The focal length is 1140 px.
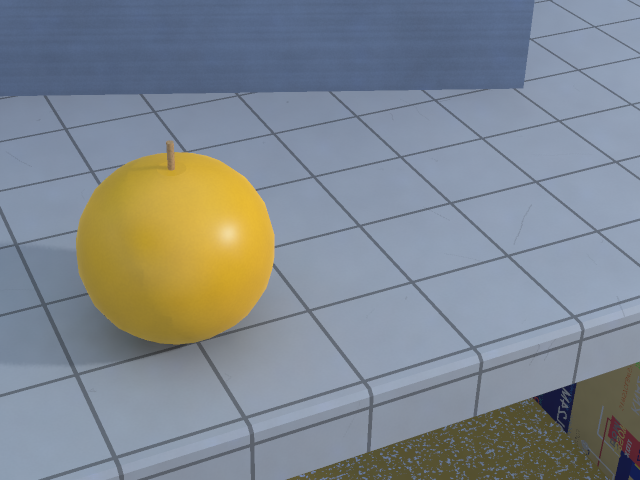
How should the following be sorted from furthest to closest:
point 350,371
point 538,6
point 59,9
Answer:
point 538,6 → point 59,9 → point 350,371

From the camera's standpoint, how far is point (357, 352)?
0.406 meters

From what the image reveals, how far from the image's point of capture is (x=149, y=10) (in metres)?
0.551

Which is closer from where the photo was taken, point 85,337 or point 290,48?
point 85,337

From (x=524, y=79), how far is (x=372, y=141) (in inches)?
3.94

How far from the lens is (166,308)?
1.229 feet

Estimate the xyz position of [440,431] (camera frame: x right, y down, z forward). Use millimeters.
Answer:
(154, 245, 1459)

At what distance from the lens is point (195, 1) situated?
0.550 m

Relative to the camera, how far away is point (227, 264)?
37.5 centimetres

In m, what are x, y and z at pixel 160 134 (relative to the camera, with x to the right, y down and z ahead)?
(-0.076, -0.050, 0.540)

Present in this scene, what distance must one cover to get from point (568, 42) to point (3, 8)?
30.5 cm

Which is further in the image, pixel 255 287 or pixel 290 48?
pixel 290 48

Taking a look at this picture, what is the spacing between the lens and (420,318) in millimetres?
424

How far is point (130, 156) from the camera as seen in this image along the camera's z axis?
0.522 metres

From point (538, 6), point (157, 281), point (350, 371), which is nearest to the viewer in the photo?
point (157, 281)

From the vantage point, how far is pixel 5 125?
54.5 cm

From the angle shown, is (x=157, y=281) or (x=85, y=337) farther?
(x=85, y=337)

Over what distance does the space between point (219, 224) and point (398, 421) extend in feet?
0.316

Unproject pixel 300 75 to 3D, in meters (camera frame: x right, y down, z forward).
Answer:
(-0.010, -0.083, 0.575)

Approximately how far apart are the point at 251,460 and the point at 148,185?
98 millimetres

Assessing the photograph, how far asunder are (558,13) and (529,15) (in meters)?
0.116

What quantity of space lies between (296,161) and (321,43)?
0.078 meters

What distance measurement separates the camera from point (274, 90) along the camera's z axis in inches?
22.80
